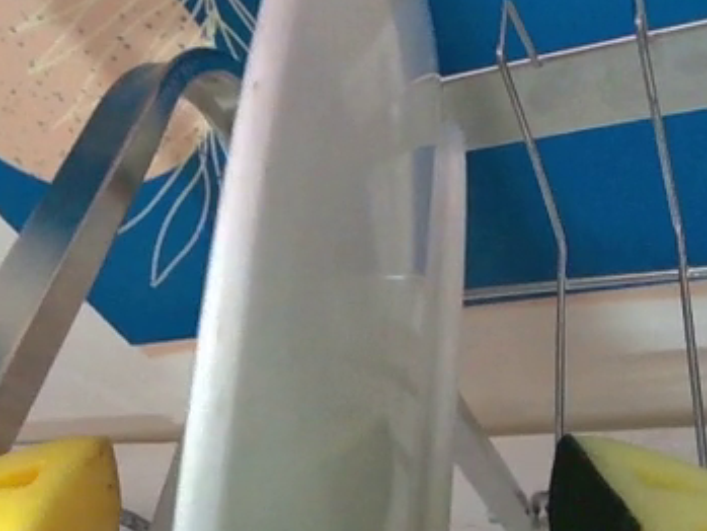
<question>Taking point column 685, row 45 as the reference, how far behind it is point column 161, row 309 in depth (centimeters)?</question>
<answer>Relative to the camera, point column 161, row 309 is deeper than point column 685, row 45 by 33.2 cm.</answer>
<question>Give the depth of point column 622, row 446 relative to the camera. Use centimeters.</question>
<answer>Seen from the camera, point column 622, row 446 lies at a depth of 9.0 cm.</answer>
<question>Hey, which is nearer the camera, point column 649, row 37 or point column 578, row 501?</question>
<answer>Of point column 649, row 37 and point column 578, row 501, the camera is closer to point column 578, row 501.</answer>
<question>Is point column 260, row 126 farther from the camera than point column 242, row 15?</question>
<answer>Nope.</answer>
